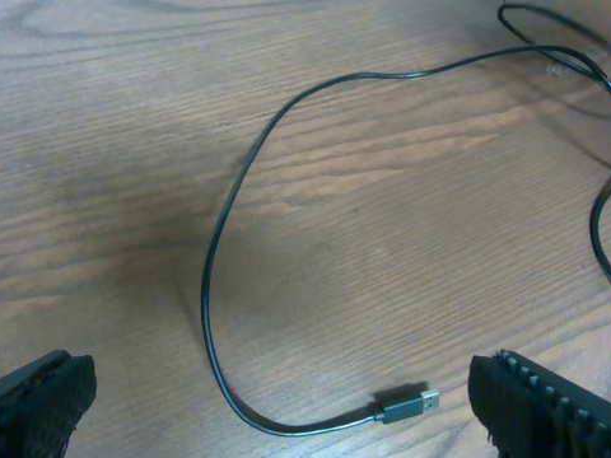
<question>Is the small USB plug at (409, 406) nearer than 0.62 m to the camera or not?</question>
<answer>yes</answer>
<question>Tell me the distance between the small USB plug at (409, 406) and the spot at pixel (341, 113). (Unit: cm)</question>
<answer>Straight line: 23.6 cm.</answer>
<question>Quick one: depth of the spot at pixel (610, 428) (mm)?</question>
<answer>The depth is 66 mm.</answer>
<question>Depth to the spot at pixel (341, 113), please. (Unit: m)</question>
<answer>I'd estimate 0.360 m.</answer>
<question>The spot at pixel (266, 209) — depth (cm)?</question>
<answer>Roughly 31.2 cm from the viewpoint.</answer>
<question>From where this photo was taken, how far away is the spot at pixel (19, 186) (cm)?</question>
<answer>Estimated at 28.6 cm.</answer>
